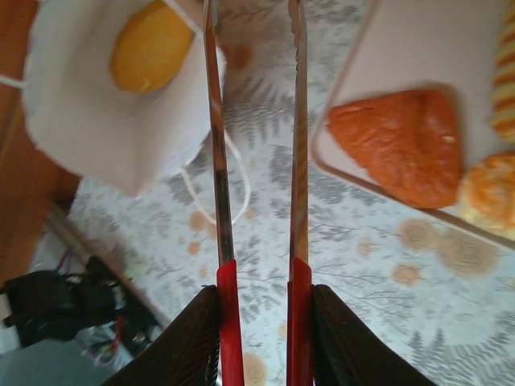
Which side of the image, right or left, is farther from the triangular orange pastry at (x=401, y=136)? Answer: left
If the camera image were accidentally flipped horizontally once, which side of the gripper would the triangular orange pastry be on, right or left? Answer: left
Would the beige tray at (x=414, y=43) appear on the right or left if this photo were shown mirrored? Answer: left
